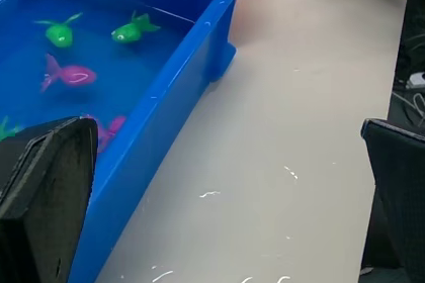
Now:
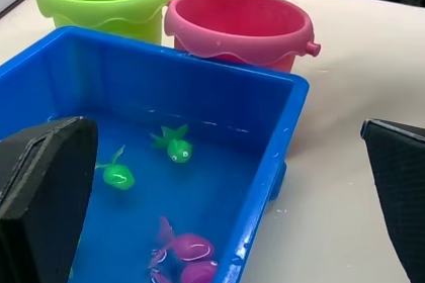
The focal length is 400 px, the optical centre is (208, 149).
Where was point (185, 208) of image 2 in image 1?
[133, 80]
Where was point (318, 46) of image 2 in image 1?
out of view
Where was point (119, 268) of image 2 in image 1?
hidden
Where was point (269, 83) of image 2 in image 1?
out of view
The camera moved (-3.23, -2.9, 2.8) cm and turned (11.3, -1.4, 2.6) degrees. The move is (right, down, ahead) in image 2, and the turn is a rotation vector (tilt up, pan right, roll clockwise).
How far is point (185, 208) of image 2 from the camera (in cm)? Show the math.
Same point in image 1: (133, 80)
Lens distortion: small
Without the rotation = (133, 80) rotated by (-11.3, 1.4, -2.6) degrees = (143, 163)
Disparity in y = 163 − 208 = -45 px
Pixels from centre = 163 − 149 = 14 px
Depth = (focal length × move down − pixels from centre × move ahead) / disparity = (400 × (-2.9) − 14 × 2.8) / (-45) = (-1160 − 39.2) / (-45) = -1199.2 / (-45) = 26.6 cm
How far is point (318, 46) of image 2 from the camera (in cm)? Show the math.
Same point in image 1: out of view, so can't triangulate
Depth by eye ≈ 29.3 cm
